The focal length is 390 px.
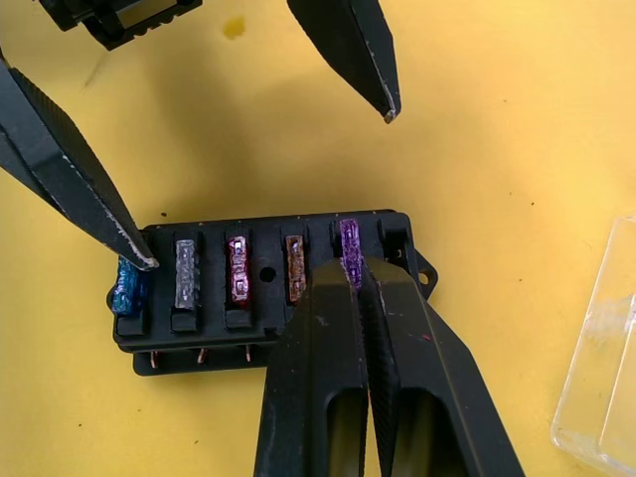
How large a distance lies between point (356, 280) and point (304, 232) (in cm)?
3.4

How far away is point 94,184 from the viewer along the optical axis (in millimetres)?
91

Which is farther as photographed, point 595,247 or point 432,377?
point 595,247

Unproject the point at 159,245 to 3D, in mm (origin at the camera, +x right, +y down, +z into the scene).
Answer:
(-49, 3, 121)

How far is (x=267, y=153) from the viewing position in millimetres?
159

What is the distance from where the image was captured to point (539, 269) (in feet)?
0.478

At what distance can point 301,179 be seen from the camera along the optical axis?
0.513ft

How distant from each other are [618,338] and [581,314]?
14mm

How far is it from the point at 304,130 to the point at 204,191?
4.8 cm

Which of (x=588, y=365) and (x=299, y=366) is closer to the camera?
(x=299, y=366)

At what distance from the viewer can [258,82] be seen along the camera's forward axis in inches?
6.66

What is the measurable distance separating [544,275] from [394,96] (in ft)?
0.296

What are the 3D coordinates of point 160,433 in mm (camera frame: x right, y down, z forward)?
(-51, 64, 126)

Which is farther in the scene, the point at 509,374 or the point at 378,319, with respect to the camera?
the point at 509,374

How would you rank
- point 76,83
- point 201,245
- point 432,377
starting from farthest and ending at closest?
point 76,83
point 201,245
point 432,377

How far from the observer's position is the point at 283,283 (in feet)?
0.383

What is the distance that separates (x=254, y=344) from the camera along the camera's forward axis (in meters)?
0.118

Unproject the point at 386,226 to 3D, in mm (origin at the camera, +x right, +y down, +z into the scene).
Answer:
(21, -4, 124)

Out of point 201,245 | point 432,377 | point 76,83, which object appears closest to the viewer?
point 432,377

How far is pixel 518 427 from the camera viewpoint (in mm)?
128

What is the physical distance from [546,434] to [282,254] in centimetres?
10.5

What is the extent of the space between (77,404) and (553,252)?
0.178 m

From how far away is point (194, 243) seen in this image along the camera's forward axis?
117 mm
